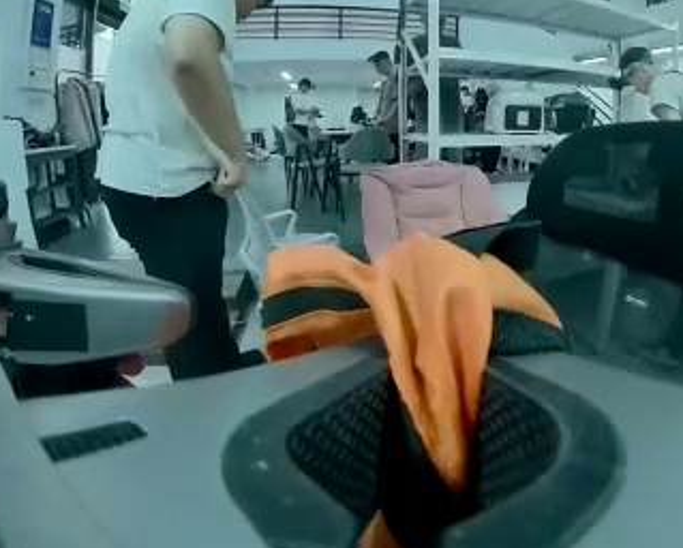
I want to know how far the surface at <403, 131> is from the camera. Give it in meters. Reply in plain English.
Answer: Maybe 1.79 m.
I'd like the distance from the camera to the surface at <416, 86>. Give it in meters. Reply in plain English.
Answer: Around 1.76 m.
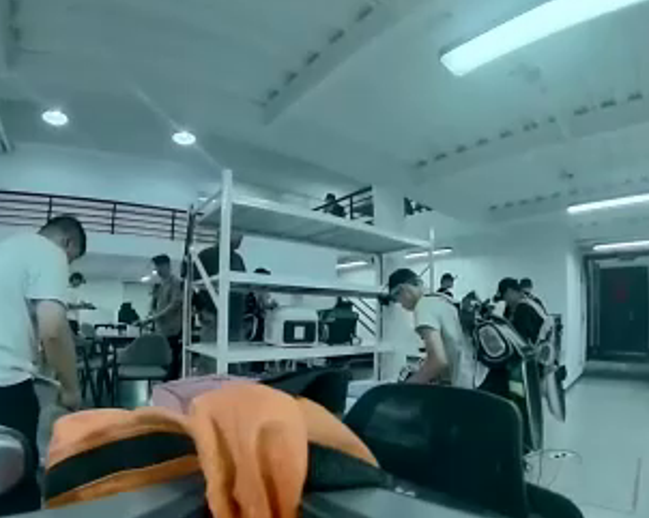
I want to know how far the surface at <123, 254> is from the camera. Give it in meters. Reply in plain English.
Answer: Maybe 6.37 m.
I'd like the distance from the camera to the surface at <304, 61>. Give it in meters. Reply in plain English.
Answer: Around 2.09 m.
